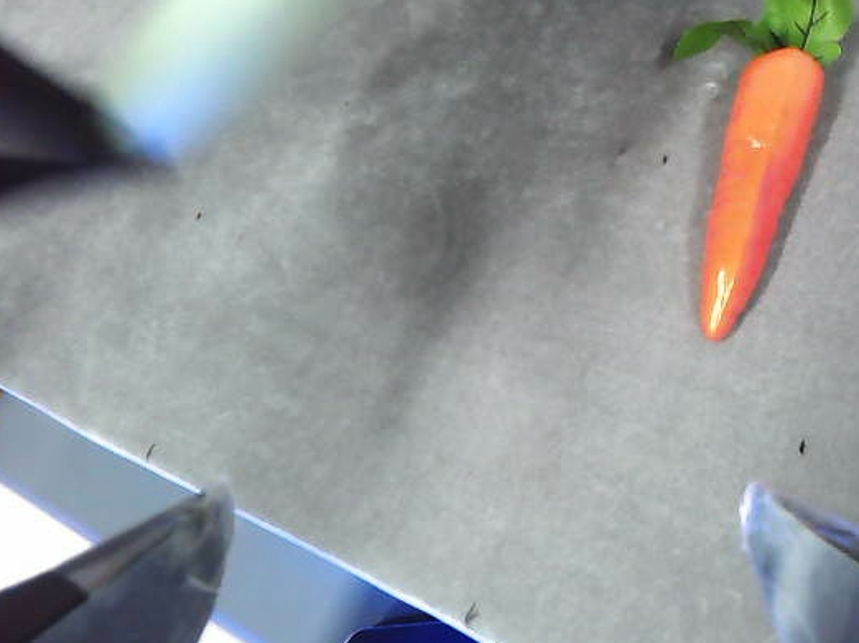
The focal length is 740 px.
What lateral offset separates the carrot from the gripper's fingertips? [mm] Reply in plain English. It's 146 mm to the right.
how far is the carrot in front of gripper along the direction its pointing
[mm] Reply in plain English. 272 mm ahead.
